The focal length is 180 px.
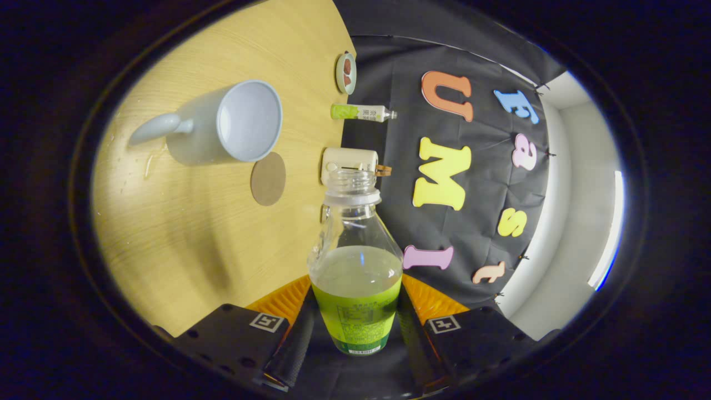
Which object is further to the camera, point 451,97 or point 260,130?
point 451,97

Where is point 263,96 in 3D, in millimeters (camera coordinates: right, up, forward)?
(-92, 117, 121)

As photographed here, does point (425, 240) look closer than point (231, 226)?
No

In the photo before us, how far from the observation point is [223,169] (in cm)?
18.5

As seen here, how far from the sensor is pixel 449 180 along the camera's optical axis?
2.529 ft

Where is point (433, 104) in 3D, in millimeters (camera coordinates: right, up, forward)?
(348, 541, 674)

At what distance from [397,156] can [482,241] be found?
736 millimetres

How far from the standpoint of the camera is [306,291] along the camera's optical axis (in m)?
0.110

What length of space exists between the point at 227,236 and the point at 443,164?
0.845 m

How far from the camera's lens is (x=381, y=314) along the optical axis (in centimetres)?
10.2

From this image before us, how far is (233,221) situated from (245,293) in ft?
0.510

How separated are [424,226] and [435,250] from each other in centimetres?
17.6

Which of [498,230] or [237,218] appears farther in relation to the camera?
[498,230]

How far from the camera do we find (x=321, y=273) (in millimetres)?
103

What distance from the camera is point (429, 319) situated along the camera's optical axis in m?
0.069

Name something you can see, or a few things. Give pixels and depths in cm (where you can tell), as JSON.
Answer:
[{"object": "wooden table", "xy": [183, 233]}, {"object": "green label", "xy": [361, 111], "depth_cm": 49.5}, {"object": "round brown coaster", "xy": [269, 178], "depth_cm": 31.0}, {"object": "clear open-topped bottle", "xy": [355, 260]}, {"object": "small round dish", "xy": [345, 72], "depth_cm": 50.2}, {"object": "pale blue cup", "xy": [233, 123]}]

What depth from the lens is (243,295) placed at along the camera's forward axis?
0.736 feet

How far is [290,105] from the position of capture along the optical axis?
31.5 cm
